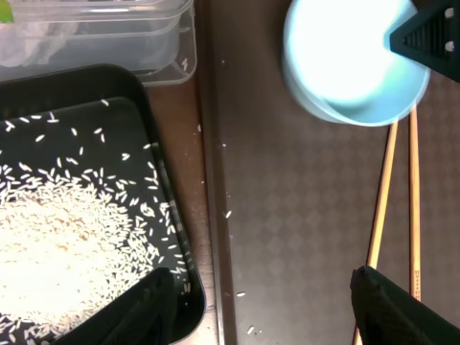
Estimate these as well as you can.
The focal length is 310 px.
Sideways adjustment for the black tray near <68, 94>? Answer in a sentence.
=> For the fingers to line up with the black tray near <68, 94>, the hand should shift 0.134 metres left.
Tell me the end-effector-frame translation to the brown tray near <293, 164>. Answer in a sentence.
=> Move the gripper 0.028 metres right, 0.037 metres down and 0.170 metres forward.
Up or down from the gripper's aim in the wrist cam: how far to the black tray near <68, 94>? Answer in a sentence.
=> In the gripper's frame, the black tray near <68, 94> sits relative to its pointing line, up or down, at 0.027 metres up.
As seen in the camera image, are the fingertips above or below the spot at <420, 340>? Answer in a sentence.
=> The fingertips appear above the spot at <420, 340> in the camera image.
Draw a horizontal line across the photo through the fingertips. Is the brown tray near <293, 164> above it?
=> Yes.
